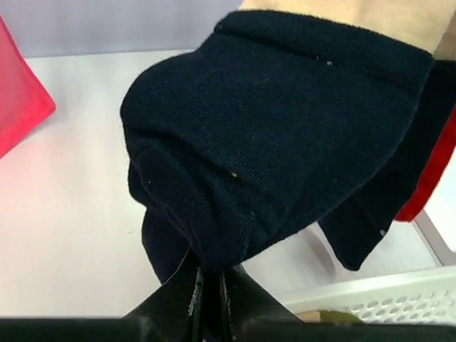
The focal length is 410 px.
One statement says the tan sock near (408, 4) is right of the image centre; another says it is left. Which should be accepted, the second or the first?
the first
If a waterline drawn on the image rose steadily from its bottom edge, which of the tan sock near (408, 4) or the navy sock near (253, 130) would it reach last?
the tan sock
Trading the positions of the tan sock near (408, 4) and the navy sock near (253, 130), which of them, the navy sock near (253, 130) or the tan sock near (408, 4), moves to the left?
the tan sock
